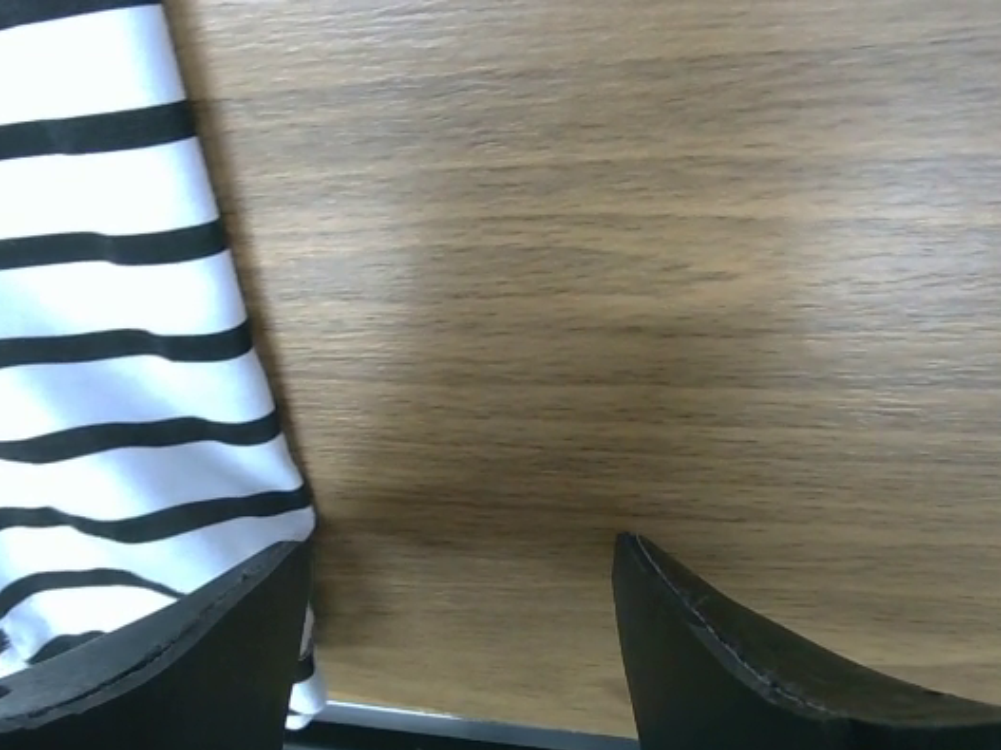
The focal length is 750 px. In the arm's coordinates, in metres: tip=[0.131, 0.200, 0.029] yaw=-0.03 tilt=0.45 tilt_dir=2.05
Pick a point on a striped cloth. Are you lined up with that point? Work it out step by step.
Striped cloth: pixel (82, 456)
Spot straight below the gripper: (470, 531)
Offset right in the image ≈ -0.080 m
Offset up in the image ≈ 0.016 m
Image right, in the arm's axes = (cos(yaw), sin(yaw)) = (cos(-0.03), sin(-0.03)) = (1.000, -0.030)
Image up, in the arm's axes = (-sin(yaw), cos(yaw)) = (0.030, 1.000)
Move = offset right × image right + offset up × image up = -0.080 × (1.000, -0.030) + 0.016 × (0.030, 1.000) = (-0.080, 0.018) m
Target = tip + move = (0.131, 0.200) + (-0.080, 0.018) = (0.051, 0.218) m
Length of the move = √((-0.080)² + 0.018²) = 0.082 m
Lined up (within 0.02 m)? 0.082 ≥ 0.02, so no
